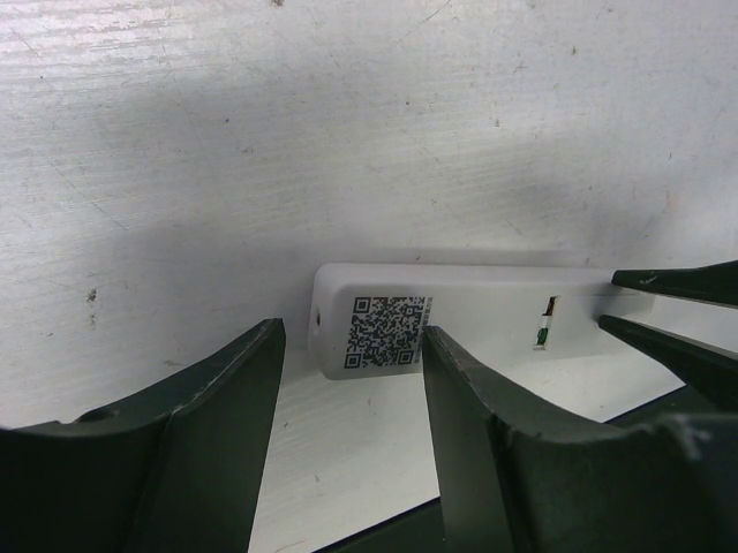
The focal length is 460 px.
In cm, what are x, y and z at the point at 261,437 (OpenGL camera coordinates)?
(-2.9, -4.3, -12.5)

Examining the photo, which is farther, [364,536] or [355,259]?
[364,536]

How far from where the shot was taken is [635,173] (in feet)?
0.650

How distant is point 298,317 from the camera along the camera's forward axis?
158 millimetres

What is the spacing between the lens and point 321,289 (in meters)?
0.144

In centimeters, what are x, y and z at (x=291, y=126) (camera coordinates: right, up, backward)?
(-2.3, 4.6, -13.5)

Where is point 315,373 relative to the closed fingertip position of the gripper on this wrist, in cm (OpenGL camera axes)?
(-1.4, -1.7, -2.0)

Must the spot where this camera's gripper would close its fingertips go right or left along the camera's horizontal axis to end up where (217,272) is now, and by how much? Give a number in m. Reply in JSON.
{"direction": "left", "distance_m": 0.042}

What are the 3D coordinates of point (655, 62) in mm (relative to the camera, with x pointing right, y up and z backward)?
(117, 89, -181)

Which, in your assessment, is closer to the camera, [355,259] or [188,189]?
[188,189]

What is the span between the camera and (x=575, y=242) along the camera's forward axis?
19.8 centimetres

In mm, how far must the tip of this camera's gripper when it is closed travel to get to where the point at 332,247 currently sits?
30

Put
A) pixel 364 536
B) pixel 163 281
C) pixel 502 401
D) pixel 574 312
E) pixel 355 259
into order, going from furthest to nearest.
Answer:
1. pixel 364 536
2. pixel 574 312
3. pixel 355 259
4. pixel 163 281
5. pixel 502 401

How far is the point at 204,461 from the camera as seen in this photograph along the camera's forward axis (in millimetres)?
84

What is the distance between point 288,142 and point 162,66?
0.038 m

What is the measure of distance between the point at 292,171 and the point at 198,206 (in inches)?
1.17

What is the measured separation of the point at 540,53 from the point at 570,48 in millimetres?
14

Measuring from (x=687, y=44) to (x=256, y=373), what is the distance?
21.2 centimetres

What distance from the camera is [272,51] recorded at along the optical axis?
0.413ft

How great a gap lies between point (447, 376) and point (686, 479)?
7.4cm

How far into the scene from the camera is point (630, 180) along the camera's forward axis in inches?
7.81

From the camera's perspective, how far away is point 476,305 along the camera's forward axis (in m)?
0.161

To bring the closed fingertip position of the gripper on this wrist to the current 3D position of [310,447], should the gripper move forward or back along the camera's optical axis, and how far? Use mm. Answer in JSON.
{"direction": "forward", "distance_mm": 32}

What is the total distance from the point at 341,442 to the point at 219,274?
89mm

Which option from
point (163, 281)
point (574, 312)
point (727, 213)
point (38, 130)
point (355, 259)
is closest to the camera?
point (38, 130)

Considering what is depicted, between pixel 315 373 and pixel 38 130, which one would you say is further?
pixel 315 373

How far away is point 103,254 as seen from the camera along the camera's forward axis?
127mm
